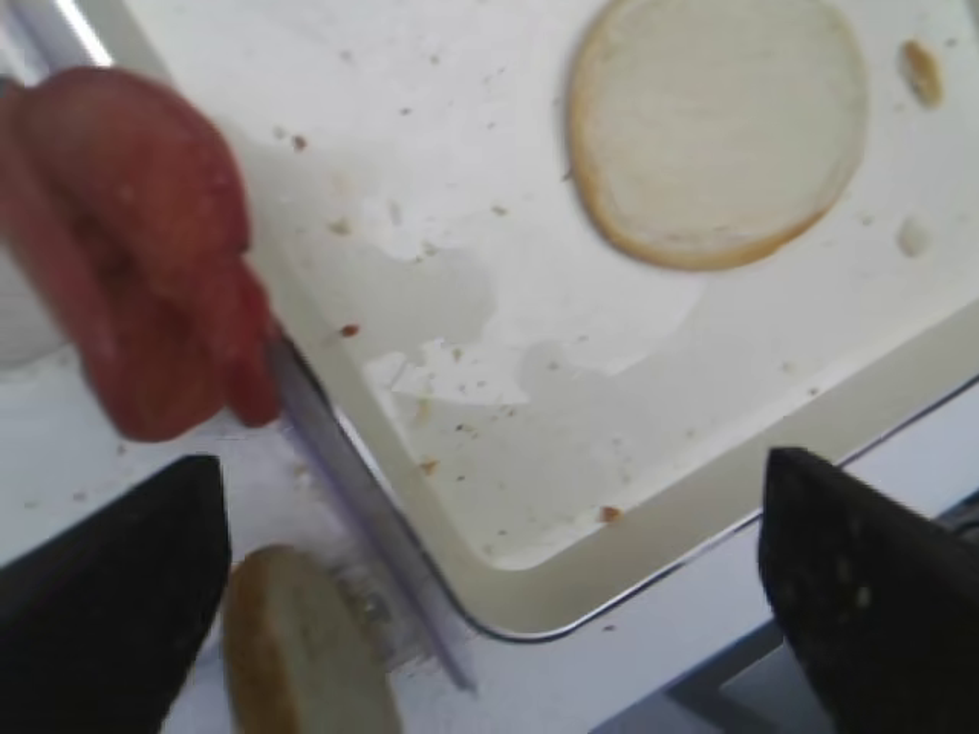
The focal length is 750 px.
Is the silvery tray at (x=505, y=505) on the gripper's line, within 30 millimetres? (Y/N) N
Estimate the sideways and vertical offset of the red tomato slices at (x=130, y=259) from the gripper's line of sight. 80 millimetres left and 24 millimetres up, then it's aligned.
How far ahead of the fingertips is the red tomato slices at (x=130, y=259), measured along the gripper's pointing direction? Approximately 59 millimetres.
Robot, how far forward along the gripper's axis is the silvery tray at (x=505, y=505) from your fingertips? It's 101 millimetres.
